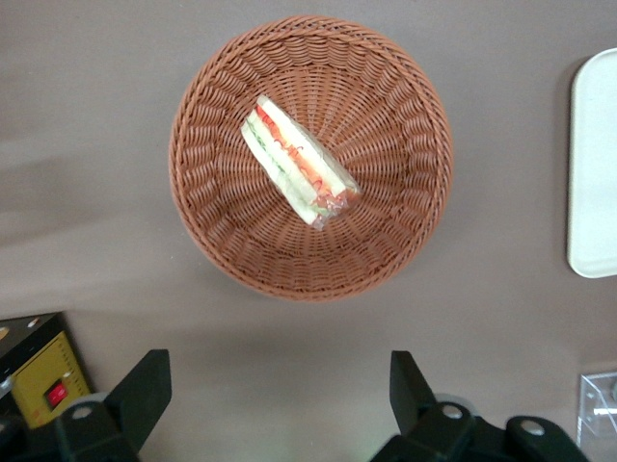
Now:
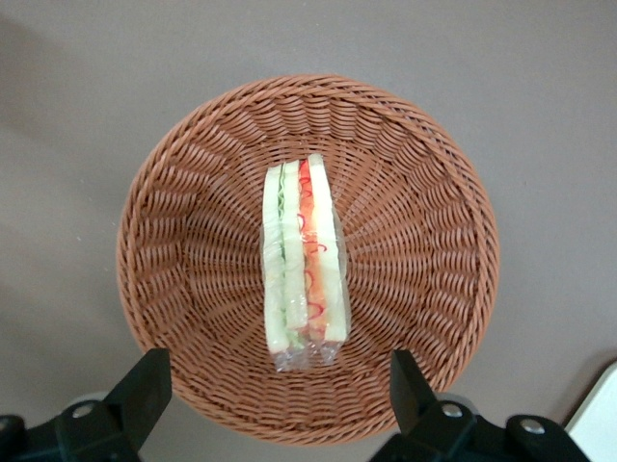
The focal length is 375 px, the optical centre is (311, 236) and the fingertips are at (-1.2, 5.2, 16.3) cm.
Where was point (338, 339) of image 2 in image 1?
[341, 190]
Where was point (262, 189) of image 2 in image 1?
[247, 143]
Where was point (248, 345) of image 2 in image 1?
[314, 246]
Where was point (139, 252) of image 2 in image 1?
[208, 235]
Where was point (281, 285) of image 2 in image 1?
[291, 185]
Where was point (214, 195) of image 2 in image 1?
[224, 171]
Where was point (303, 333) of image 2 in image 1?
[319, 201]
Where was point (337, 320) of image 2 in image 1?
[334, 180]
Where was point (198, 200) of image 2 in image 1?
[217, 181]
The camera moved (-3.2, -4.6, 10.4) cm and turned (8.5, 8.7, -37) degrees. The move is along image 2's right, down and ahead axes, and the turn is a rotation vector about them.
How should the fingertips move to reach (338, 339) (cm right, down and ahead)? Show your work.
Match in image 1: (341, 190)
Lens distortion: small
Corrected for the turn = (341, 190) rotated by (-8.5, -8.7, 37) degrees = (292, 252)
Parallax in y = 252 - 339 = -87 px
Pixels from centre = 252 - 236 = 16 px
Depth = (focal length · move down - pixels from centre · move ahead) / parallax = (375 · (-4.6) - 16 · 10.4) / (-87) = (-1725 - 166.4) / (-87) = -1891.4 / (-87) = 21.7 cm
Right of the camera = (x - centre x) · depth / focal length = (338 - 311) · 21.7 / 375 = 1.6 cm
Down from the camera = (y - centre y) · depth / focal length = (339 - 236) · 21.7 / 375 = 6.0 cm
Offset = (right, down, depth) - fingertips = (1.6, 6.0, 21.7) - (-1.2, 5.2, 16.3) = (2.8, 0.8, 5.4) cm
Between the fingers? no
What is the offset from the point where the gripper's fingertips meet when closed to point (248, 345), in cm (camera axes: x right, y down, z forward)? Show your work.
Match in image 1: (314, 246)
Lens distortion: small
Corrected for the turn = (314, 246) rotated by (-8.5, -8.7, 37) degrees = (236, 281)
Parallax in y = 281 - 345 = -64 px
Pixels from centre = 281 - 236 = 45 px
Depth = (focal length · move down - pixels from centre · move ahead) / parallax = (375 · (-4.6) - 45 · 10.4) / (-64) = (-1725 - 468) / (-64) = -2193 / (-64) = 34.3 cm
Right of the camera = (x - centre x) · depth / focal length = (248 - 311) · 34.3 / 375 = -5.8 cm
Down from the camera = (y - centre y) · depth / focal length = (345 - 236) · 34.3 / 375 = 10.0 cm
Offset = (right, down, depth) - fingertips = (-5.8, 10.0, 34.3) - (-1.2, 5.2, 16.3) = (-4.6, 4.8, 18.0) cm
Between the fingers? no
